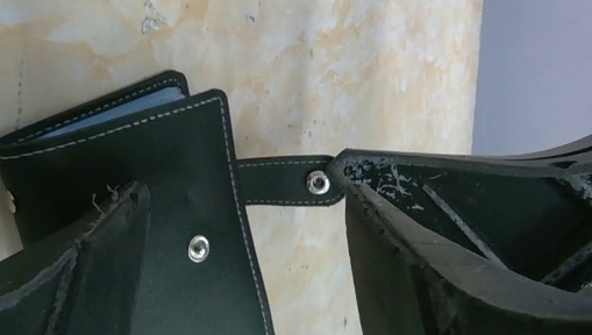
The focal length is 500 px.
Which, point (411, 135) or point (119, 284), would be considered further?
point (411, 135)

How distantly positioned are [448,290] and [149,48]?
0.133m

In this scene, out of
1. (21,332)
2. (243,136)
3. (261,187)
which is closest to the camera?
(21,332)

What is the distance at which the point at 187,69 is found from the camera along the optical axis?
0.190m

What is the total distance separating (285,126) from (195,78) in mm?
70

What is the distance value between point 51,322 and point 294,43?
19.8cm

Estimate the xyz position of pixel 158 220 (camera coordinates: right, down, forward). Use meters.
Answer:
(-0.044, 0.017, 0.159)

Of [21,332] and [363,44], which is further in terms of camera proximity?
[363,44]

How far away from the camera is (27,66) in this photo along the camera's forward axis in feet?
0.444

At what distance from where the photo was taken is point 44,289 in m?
0.072

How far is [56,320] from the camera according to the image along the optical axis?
0.250 ft

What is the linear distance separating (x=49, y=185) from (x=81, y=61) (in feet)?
0.141

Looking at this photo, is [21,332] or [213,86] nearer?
[21,332]

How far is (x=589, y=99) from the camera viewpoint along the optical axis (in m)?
0.545

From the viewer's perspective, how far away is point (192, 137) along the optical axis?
165mm

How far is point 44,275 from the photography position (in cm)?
7.8

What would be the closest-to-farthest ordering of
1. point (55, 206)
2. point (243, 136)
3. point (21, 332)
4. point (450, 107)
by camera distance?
point (21, 332) < point (55, 206) < point (243, 136) < point (450, 107)

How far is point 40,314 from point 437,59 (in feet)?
1.348

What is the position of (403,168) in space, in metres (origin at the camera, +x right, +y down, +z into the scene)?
(0.040, 0.000, 0.196)

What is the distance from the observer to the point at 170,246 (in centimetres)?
16.4

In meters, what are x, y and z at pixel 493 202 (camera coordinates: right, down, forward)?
(0.071, 0.012, 0.191)

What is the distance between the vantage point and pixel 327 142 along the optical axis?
292 millimetres

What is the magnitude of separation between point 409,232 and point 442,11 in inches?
14.44
